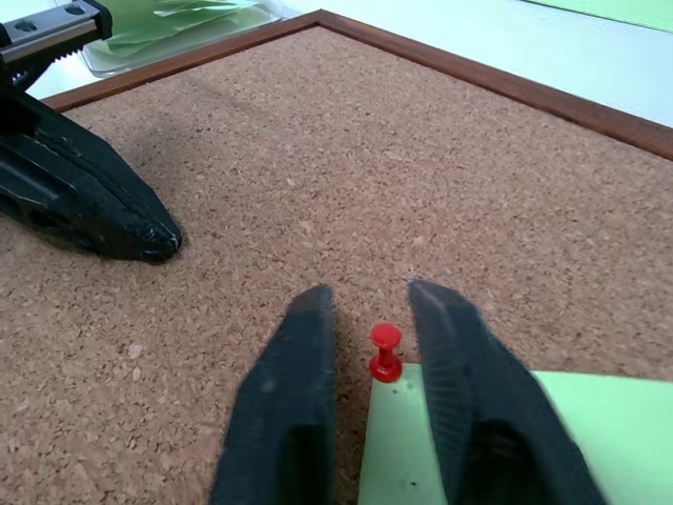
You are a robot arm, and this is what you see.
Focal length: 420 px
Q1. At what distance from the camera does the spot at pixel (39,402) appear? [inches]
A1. 3.8

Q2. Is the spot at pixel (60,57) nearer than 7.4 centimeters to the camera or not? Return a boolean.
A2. False

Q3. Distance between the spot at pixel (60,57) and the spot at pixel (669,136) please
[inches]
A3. 8.7

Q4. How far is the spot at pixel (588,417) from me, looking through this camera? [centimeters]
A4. 8.6

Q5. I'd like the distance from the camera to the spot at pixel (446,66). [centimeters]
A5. 20.4

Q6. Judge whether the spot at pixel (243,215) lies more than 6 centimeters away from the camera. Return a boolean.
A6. True

